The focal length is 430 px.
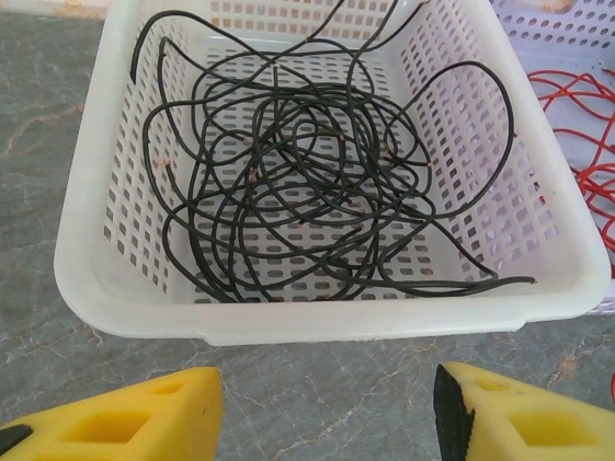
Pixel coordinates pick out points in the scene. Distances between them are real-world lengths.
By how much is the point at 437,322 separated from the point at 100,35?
0.39 metres

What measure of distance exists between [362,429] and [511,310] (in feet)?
0.40

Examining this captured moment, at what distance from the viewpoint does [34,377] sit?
0.25m

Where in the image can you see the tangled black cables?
[303,206]

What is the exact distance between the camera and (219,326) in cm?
17.3

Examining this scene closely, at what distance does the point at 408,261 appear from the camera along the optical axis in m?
0.32

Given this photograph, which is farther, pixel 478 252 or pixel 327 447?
pixel 478 252

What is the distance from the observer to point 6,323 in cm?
26.0

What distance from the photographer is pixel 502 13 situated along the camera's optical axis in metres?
0.44

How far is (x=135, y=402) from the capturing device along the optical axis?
0.245 feet

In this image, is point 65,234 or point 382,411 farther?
point 382,411

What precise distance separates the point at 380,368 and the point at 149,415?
0.23 meters

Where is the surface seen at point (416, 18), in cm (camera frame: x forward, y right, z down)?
(39.3, 10.1, -19.7)

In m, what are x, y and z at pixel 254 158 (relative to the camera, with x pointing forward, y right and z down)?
(0.325, -0.039, -0.054)

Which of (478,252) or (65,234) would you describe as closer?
(65,234)

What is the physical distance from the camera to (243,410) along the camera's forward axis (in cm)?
25.5

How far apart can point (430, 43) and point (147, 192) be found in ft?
0.89

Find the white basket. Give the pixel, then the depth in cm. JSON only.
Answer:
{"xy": [77, 239], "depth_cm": 18.2}

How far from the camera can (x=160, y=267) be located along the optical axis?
0.26 m
